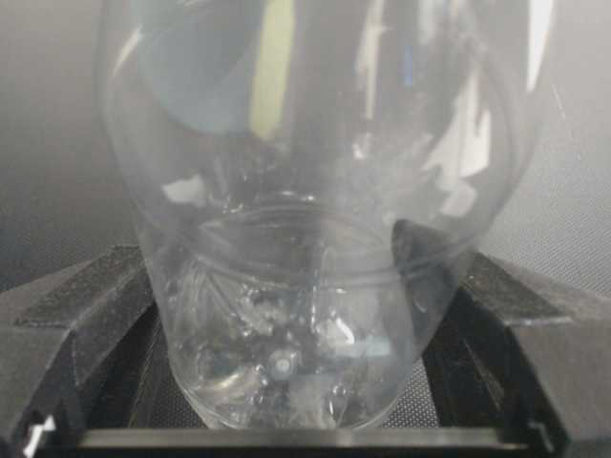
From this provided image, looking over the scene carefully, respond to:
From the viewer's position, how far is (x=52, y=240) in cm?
13.8

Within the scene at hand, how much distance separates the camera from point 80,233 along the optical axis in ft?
0.459

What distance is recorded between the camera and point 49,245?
5.42 inches

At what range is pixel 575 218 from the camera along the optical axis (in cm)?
14.9

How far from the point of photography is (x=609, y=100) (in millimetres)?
168

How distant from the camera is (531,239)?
0.477ft

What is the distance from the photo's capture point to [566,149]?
0.523 feet

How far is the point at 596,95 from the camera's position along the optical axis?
0.169m

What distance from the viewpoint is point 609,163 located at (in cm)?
15.7
